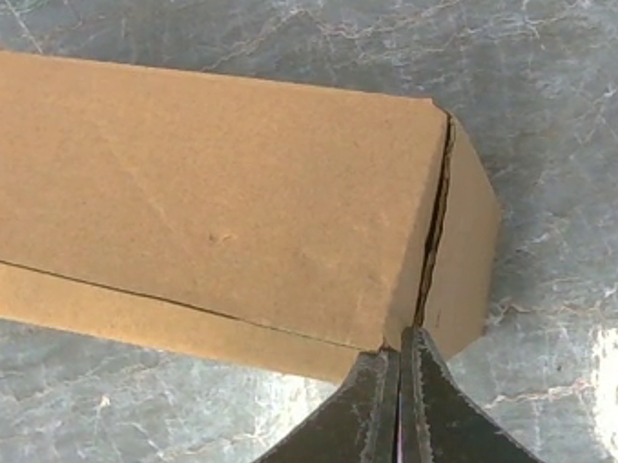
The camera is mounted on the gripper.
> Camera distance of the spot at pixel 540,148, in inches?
about 13 in
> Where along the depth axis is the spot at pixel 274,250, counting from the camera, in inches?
about 6 in
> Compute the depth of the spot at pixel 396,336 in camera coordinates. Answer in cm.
about 14 cm
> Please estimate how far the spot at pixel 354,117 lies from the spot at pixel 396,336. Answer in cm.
about 5 cm
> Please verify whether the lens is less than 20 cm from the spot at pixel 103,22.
no
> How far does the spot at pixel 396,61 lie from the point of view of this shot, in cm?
about 34 cm
